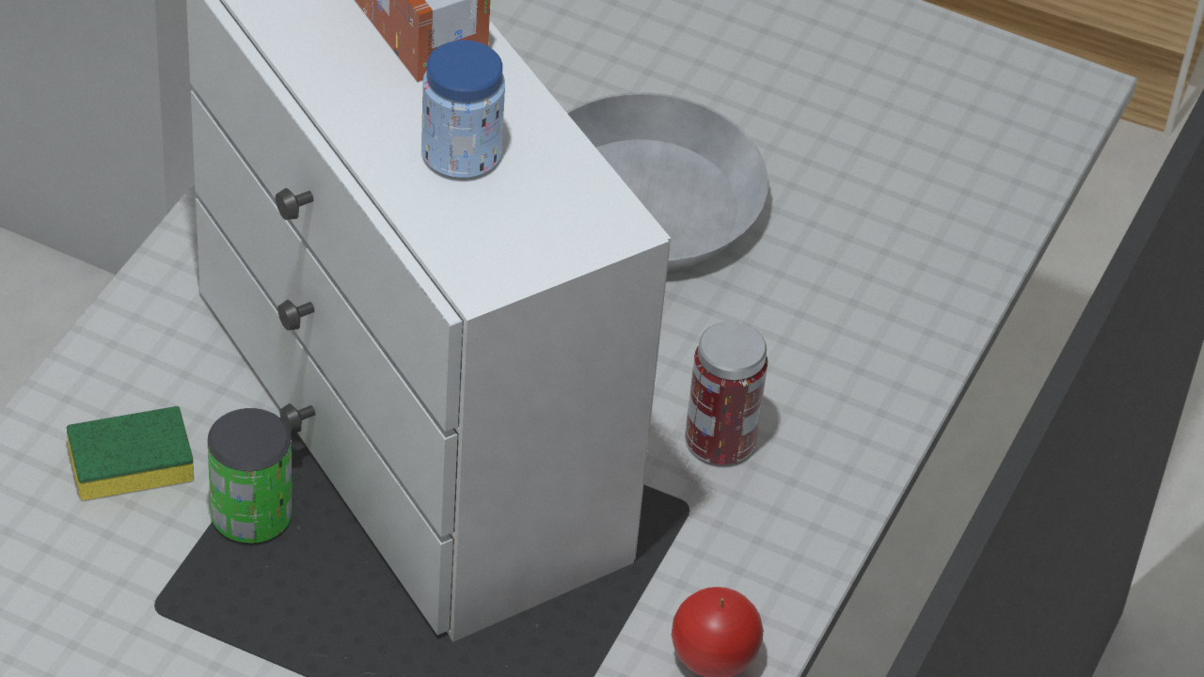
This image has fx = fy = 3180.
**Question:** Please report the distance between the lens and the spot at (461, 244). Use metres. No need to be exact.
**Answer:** Depth: 2.6 meters.

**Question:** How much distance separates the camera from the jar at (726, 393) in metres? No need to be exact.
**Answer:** Its depth is about 2.9 meters.

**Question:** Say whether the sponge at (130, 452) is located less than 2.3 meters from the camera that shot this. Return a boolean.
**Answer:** False

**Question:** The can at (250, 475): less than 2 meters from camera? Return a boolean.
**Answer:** False

